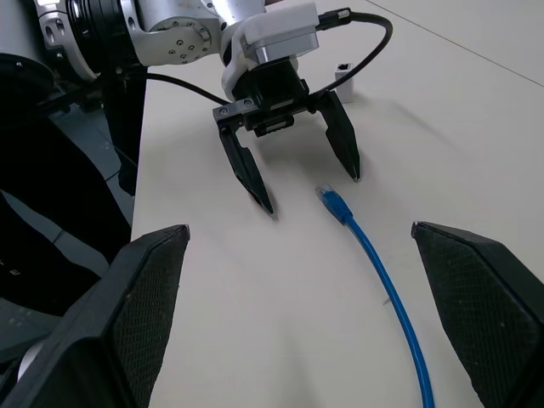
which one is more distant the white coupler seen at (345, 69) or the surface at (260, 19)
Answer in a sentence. Comparing the surface at (260, 19) and the white coupler seen at (345, 69), the more distant object is the white coupler seen at (345, 69).
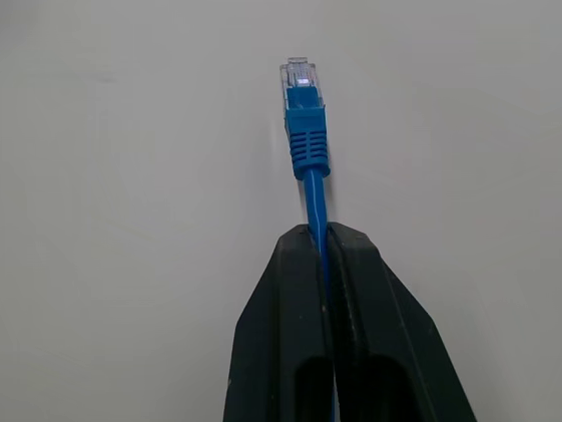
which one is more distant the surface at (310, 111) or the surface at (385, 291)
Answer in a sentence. Comparing the surface at (385, 291) and the surface at (310, 111), the more distant object is the surface at (310, 111).
